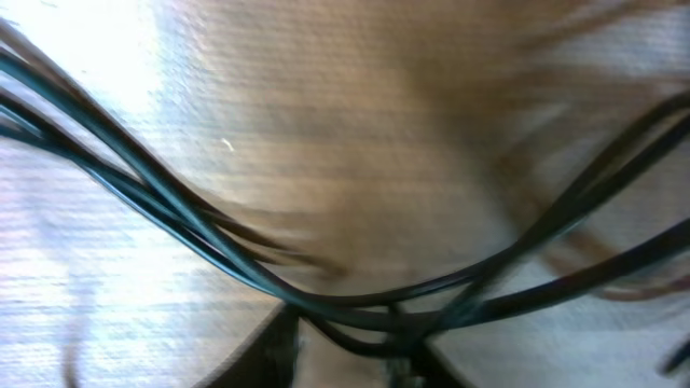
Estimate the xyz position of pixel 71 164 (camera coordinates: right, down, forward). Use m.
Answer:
(-0.071, -0.008, 0.090)

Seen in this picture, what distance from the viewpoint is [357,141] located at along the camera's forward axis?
9.6 centimetres

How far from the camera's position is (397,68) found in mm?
90

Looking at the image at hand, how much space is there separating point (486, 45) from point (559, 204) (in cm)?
5.5

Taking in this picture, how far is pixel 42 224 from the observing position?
95mm

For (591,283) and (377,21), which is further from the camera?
(591,283)

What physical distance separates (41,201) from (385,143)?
0.094 meters

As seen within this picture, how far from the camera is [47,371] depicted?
0.111 metres

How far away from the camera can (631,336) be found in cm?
13.5

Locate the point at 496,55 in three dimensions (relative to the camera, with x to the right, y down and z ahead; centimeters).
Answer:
(4.0, -3.7, 9.1)

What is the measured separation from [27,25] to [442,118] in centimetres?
10.1

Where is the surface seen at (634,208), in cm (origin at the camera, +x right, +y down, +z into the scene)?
(9.5, 0.4, 11.3)

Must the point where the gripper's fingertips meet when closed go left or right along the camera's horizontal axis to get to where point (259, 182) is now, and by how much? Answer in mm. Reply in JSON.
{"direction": "left", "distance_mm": 23}

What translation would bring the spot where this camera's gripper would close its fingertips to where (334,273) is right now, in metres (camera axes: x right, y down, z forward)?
(-0.003, -0.009, 0.015)

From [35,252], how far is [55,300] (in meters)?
0.016

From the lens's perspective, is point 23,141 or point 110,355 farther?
point 110,355

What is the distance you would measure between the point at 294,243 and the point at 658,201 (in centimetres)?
11.9

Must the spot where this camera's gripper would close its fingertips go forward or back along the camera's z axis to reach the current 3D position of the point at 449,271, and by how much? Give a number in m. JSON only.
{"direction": "forward", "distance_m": 0.019}

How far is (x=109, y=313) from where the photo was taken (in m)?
0.106

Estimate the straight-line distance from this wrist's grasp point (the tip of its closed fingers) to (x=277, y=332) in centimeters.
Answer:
2.7

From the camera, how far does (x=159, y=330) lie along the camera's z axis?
110 millimetres

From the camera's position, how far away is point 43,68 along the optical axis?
8.1 cm

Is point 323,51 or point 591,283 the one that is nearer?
point 323,51

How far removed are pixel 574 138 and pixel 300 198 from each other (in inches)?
3.24

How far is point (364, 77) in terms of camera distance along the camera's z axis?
0.090 meters
